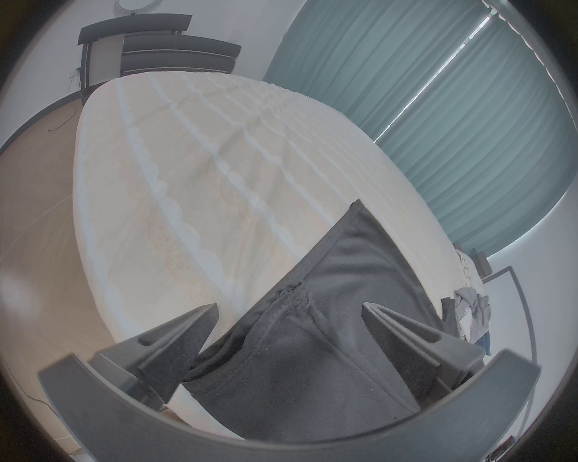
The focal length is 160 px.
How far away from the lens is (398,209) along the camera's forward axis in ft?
1.328

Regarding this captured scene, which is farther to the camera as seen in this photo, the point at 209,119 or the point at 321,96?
the point at 321,96

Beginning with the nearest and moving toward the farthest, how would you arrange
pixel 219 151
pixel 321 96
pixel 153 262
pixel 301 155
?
1. pixel 153 262
2. pixel 219 151
3. pixel 301 155
4. pixel 321 96

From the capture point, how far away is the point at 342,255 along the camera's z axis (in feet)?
0.593

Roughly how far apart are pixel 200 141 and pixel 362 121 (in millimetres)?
1660

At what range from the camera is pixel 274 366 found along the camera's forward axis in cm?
9.0

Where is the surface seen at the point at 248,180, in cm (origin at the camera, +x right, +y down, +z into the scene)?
(-4.5, -5.9, 17.2)

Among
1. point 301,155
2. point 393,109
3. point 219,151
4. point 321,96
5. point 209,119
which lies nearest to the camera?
point 219,151

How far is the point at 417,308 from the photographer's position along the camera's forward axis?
0.212 m

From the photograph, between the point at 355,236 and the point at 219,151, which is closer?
the point at 219,151

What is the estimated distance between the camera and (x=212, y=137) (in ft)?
0.584

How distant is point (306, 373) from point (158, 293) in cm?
12.5

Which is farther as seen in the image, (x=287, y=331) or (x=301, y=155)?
(x=301, y=155)

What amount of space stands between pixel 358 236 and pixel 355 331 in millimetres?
125

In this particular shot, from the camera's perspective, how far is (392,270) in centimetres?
21.9

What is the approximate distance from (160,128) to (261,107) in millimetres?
252

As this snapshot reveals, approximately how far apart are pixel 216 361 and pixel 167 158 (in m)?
0.191

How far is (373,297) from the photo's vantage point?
0.173 m

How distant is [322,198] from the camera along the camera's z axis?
8.88 inches

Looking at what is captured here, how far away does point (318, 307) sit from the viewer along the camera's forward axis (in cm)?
13.3

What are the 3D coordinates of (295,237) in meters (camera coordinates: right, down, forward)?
(0.007, 0.007, 0.165)

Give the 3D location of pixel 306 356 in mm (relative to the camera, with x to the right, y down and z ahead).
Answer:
(15, 100, 104)

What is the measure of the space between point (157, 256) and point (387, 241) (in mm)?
314
